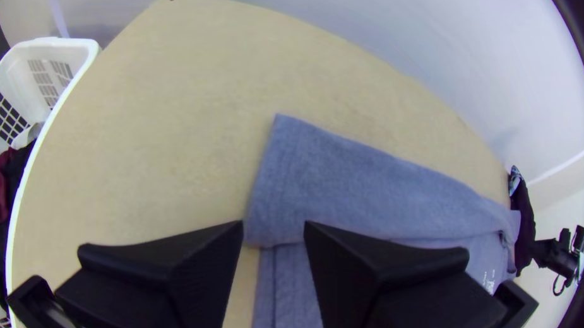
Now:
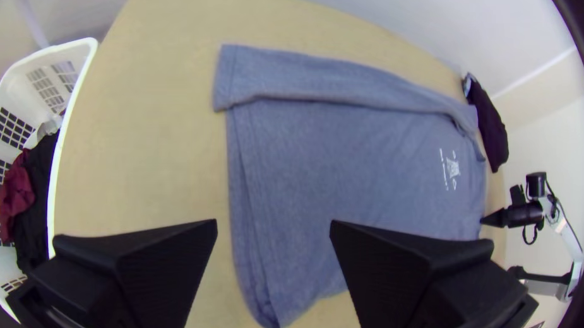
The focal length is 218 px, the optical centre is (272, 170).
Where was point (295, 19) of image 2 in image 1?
[377, 89]
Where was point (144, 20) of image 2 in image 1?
[165, 36]
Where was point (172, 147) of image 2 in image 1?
hidden
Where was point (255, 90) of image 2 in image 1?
[319, 219]
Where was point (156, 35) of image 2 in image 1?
[175, 65]
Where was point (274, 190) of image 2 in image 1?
out of view
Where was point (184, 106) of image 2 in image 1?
[194, 221]
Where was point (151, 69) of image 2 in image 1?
[153, 129]
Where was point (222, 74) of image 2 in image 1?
[269, 176]
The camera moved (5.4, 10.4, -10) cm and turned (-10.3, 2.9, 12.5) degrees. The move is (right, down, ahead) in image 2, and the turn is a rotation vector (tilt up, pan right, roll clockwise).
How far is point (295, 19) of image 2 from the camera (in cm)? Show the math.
Same point in image 1: (377, 89)
Lens distortion: too large to triangulate
Depth ≈ 33.5 cm
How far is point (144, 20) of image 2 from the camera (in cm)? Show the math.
Same point in image 1: (165, 36)
Lens distortion: too large to triangulate
Depth ≈ 26.5 cm
